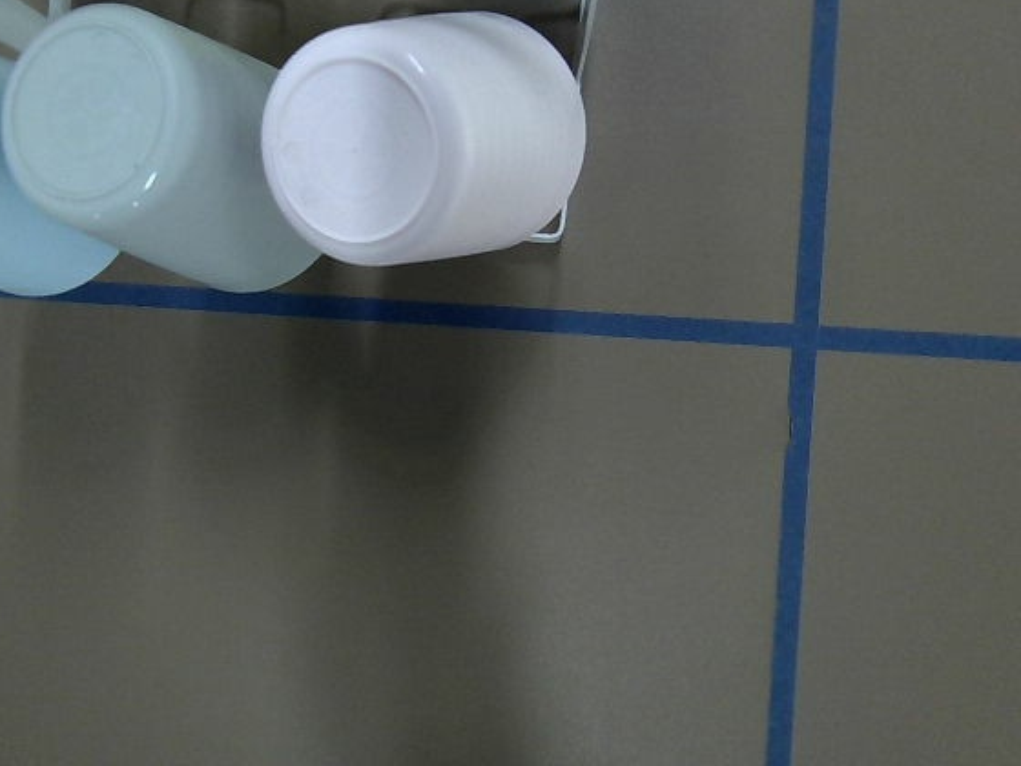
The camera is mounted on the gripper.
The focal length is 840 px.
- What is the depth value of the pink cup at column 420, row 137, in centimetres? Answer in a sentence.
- Along the camera's viewing axis, the pink cup at column 420, row 137 is 19.6 centimetres out.
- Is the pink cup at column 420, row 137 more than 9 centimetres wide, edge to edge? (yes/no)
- no
